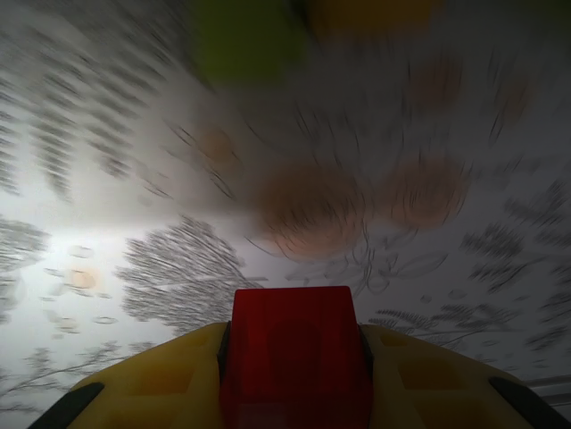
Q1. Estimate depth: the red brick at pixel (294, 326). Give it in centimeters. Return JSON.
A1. {"answer_cm": 8.0}

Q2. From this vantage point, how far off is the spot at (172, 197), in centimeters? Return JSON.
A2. {"answer_cm": 12.5}

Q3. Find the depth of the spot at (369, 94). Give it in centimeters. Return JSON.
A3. {"answer_cm": 11.0}

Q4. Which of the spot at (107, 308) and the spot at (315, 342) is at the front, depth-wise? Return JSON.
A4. {"answer": "spot at (315, 342)"}

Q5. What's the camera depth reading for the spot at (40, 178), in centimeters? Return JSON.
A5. {"answer_cm": 12.0}

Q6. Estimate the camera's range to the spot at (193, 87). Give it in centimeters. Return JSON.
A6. {"answer_cm": 10.8}

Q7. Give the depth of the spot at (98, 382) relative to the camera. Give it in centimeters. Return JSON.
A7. {"answer_cm": 6.4}

